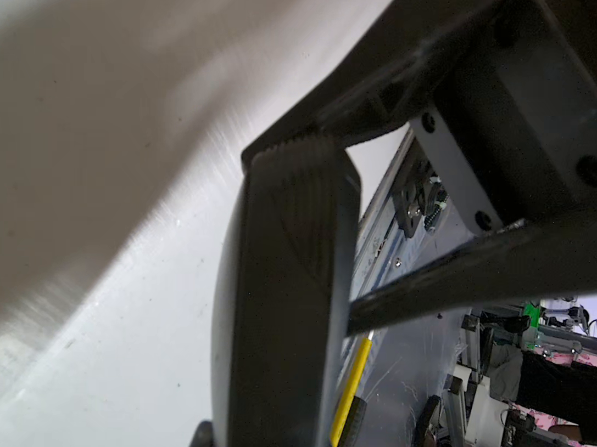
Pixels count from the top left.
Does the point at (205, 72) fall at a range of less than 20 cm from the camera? Yes
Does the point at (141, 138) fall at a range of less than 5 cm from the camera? No
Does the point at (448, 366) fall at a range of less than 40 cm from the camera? No
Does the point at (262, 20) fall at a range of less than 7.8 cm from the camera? No
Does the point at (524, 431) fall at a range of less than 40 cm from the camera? No
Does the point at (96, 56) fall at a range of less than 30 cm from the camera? Yes
